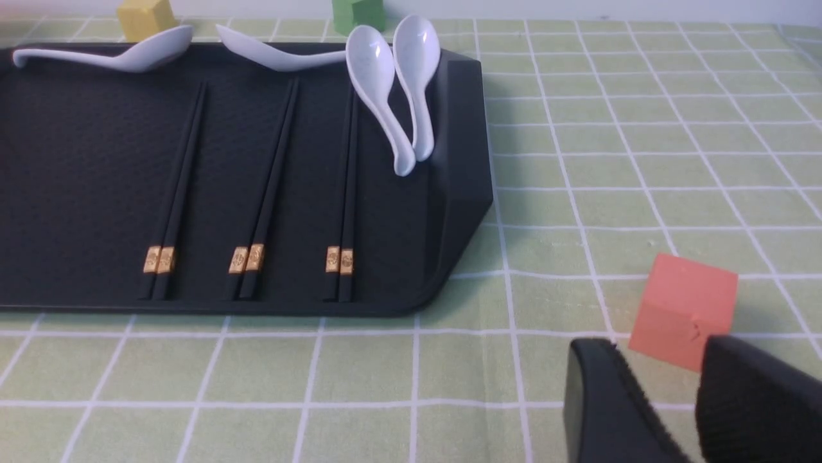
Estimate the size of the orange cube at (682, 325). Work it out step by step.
True size ≈ 5.1 cm
Edge pixels: (671, 364), (700, 263)
Size in the image = sqrt((700 - 671)^2 + (364 - 263)^2) = 105 px
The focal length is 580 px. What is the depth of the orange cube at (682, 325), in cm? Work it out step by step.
Distance from the camera = focal length * true size / size in the image = 580 * 5.1 / 105 = 28.2 cm
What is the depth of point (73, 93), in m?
0.471
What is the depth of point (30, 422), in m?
0.266
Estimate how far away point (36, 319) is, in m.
0.308
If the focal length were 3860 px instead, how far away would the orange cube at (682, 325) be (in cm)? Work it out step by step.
Distance from the camera = focal length * true size / size in the image = 3860 * 5.1 / 105 = 187.5 cm
